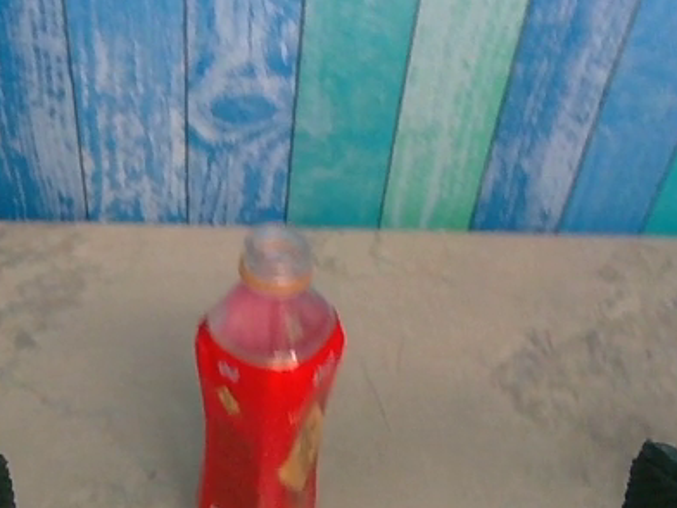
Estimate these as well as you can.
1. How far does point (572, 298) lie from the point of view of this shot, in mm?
Point (572, 298) sits about 618 mm away.
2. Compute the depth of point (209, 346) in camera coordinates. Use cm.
29.6 cm.
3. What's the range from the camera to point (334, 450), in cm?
46.1 cm from the camera.
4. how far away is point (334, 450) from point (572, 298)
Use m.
Close to 0.282 m.
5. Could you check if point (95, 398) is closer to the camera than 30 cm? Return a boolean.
False
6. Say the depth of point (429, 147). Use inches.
It's 25.3 in away.
